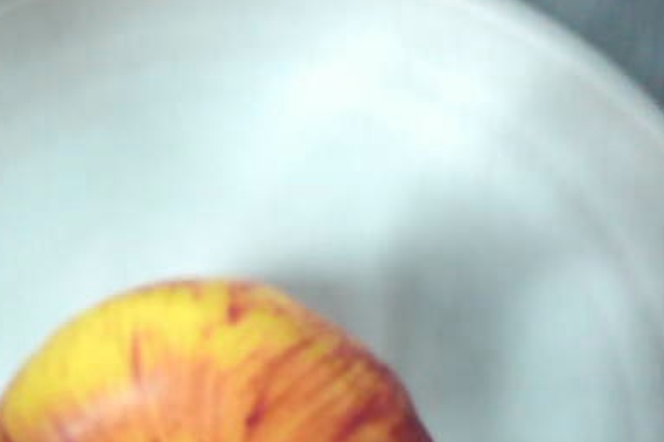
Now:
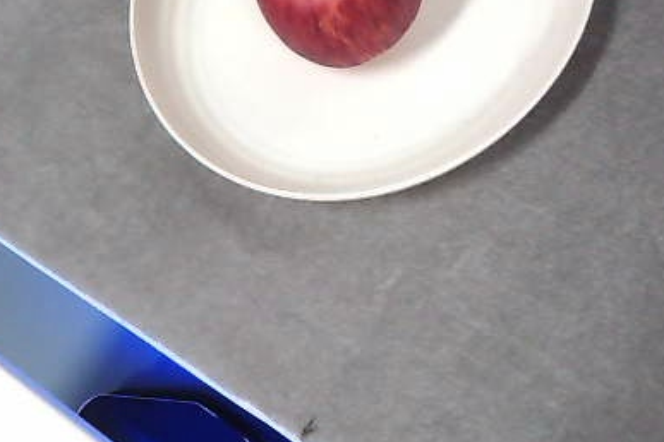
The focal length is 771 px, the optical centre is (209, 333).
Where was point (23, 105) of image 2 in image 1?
out of view
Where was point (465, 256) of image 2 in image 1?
out of view
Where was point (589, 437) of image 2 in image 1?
out of view
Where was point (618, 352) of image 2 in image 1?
out of view
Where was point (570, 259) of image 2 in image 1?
out of view
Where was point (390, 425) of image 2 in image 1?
out of view
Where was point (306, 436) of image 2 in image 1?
out of view
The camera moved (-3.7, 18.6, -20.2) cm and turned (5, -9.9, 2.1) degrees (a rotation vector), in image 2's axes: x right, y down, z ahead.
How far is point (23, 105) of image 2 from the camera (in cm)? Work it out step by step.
In image 1: out of view, so can't triangulate
Depth ~ 40.3 cm
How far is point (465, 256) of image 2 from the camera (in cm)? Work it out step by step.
In image 1: out of view, so can't triangulate
Depth ~ 32.7 cm
